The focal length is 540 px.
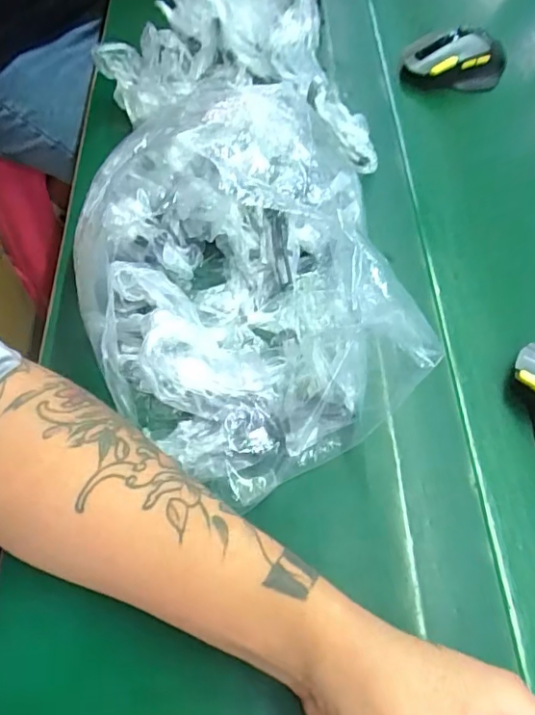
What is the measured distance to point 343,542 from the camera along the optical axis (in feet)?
1.088

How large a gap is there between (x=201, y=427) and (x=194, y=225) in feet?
0.486

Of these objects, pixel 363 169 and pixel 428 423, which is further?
pixel 363 169

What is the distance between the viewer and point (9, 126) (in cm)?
74.9

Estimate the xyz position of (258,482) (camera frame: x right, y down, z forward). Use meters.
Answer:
(-0.006, 0.080, 0.345)

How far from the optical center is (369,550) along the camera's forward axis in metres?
0.327

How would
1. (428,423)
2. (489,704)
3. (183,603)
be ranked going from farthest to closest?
1. (428,423)
2. (183,603)
3. (489,704)

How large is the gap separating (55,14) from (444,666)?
861 millimetres

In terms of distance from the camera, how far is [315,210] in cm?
39.6

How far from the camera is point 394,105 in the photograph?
0.526 metres

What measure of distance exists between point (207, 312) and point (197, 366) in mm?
59

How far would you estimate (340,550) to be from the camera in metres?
0.329

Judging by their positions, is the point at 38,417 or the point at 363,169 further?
the point at 363,169

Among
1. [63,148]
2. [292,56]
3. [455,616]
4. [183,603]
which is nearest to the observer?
[183,603]

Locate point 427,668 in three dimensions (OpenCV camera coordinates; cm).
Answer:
(7.0, 13.6, 23.6)

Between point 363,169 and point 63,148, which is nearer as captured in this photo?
point 363,169

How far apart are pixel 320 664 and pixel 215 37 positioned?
18.08 inches

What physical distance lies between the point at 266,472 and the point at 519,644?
0.174 meters

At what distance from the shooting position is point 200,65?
45.4 centimetres

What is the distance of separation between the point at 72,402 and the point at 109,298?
0.295ft

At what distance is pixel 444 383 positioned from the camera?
1.183 ft

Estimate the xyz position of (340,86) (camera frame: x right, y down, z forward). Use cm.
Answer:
(6.9, -25.7, 50.9)

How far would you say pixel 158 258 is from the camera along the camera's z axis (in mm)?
380
